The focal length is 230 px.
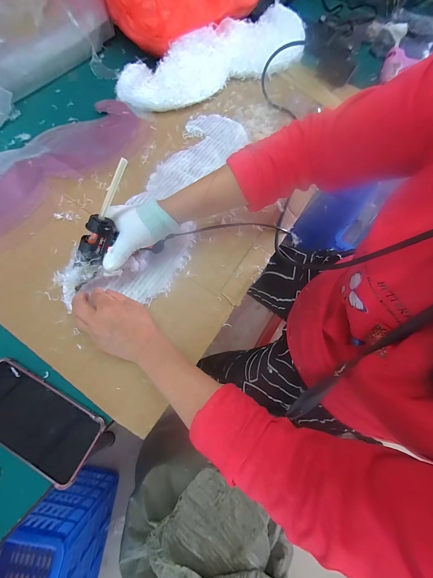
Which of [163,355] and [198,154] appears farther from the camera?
[198,154]

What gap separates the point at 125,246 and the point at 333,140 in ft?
0.865

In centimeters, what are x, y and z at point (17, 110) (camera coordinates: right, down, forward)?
(-41.6, -36.9, 46.2)

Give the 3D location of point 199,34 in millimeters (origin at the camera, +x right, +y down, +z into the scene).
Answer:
(-39, -515, 478)

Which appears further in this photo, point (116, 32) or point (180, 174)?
point (116, 32)

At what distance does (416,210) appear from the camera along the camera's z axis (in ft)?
0.665

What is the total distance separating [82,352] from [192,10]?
2.135 feet

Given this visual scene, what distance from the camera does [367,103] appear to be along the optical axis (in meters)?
0.237

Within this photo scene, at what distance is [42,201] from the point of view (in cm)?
37.7

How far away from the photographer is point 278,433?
20.8cm

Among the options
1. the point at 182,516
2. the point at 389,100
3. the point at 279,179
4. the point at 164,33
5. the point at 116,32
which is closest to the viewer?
the point at 389,100

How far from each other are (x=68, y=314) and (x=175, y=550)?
27.95 inches

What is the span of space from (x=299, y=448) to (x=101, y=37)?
861 mm

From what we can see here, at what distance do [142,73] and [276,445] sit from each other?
2.248ft

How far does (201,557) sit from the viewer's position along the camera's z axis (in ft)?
1.921

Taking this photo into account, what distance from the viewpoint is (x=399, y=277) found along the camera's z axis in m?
0.211

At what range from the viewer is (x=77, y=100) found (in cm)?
48.7

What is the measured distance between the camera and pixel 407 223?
0.687 feet

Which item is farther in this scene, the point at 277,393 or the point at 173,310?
the point at 277,393

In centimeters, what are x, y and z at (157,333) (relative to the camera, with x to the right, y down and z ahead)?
(-7.8, 5.8, 29.1)

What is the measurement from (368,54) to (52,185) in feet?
2.671

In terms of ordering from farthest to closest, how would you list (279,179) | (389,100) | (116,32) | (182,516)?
1. (182,516)
2. (116,32)
3. (279,179)
4. (389,100)

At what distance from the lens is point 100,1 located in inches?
19.64
